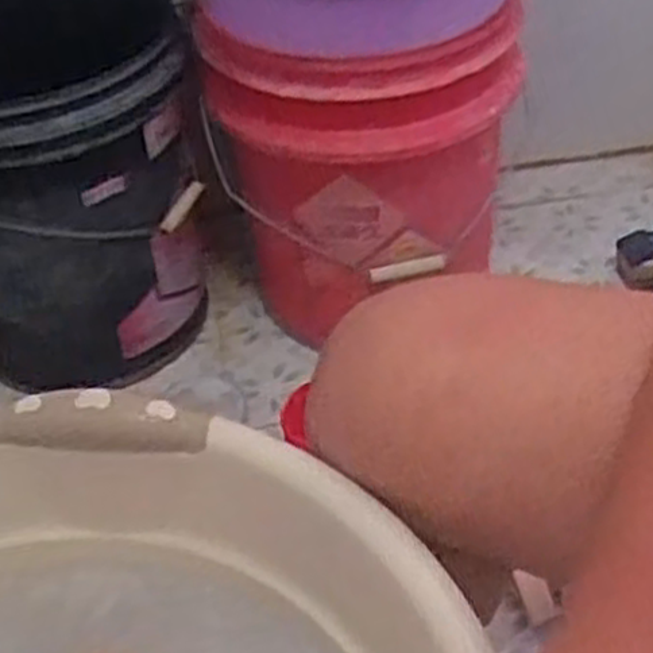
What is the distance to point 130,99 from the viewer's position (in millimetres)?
932

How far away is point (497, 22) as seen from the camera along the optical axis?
35.08 inches

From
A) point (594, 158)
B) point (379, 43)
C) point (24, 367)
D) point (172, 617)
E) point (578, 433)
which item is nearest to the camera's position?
point (578, 433)

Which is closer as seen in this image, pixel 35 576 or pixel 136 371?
pixel 35 576

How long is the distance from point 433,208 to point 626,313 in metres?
0.554

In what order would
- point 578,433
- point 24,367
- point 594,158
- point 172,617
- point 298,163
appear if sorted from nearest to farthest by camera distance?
1. point 578,433
2. point 172,617
3. point 298,163
4. point 24,367
5. point 594,158

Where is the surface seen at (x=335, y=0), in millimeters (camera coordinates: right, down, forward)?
(7, -257, 795)

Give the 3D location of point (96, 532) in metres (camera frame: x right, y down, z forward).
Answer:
(-0.124, 0.111, 0.564)

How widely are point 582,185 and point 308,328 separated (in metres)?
0.448

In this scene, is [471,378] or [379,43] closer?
[471,378]

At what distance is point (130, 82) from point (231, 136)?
10.3cm

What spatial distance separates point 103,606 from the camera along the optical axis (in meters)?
0.555

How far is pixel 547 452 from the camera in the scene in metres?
0.432

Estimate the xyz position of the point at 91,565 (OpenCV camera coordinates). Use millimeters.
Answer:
(-127, 129, 565)

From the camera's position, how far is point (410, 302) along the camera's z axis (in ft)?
1.545

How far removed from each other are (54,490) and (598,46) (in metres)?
0.908

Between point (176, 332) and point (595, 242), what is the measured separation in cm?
52.8

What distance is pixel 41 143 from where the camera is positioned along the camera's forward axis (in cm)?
90.2

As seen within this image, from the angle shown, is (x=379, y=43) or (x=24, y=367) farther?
(x=24, y=367)

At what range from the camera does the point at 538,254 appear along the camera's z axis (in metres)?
1.272

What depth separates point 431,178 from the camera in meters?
0.953

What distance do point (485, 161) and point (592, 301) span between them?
1.849ft

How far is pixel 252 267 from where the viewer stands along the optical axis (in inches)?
50.21
